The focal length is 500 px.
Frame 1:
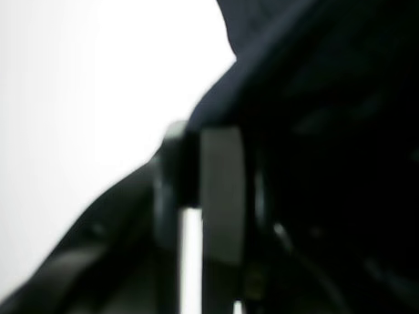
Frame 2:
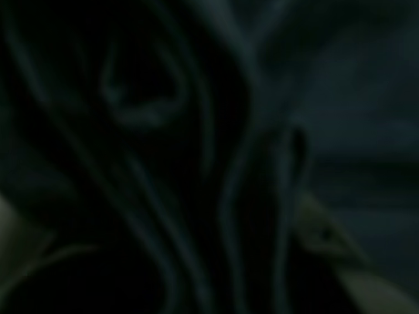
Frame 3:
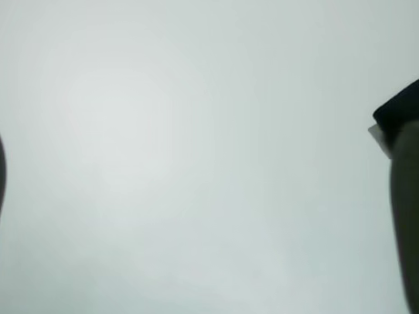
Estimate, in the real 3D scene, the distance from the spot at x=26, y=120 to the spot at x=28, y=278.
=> 10.9 cm
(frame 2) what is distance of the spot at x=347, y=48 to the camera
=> 14.3 cm
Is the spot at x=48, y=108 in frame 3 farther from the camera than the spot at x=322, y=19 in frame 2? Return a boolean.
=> true
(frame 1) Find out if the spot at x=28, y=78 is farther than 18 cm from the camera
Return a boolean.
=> true
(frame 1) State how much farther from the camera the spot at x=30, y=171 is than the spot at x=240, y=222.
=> 32.8 cm
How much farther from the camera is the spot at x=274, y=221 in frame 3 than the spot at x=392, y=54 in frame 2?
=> 12.1 cm
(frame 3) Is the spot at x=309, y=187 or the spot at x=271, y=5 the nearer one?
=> the spot at x=309, y=187
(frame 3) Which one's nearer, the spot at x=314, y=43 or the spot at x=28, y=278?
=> the spot at x=28, y=278
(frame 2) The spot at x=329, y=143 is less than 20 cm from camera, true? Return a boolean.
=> true
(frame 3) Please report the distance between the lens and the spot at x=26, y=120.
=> 32.7 cm
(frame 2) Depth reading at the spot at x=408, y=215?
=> 14.6 cm
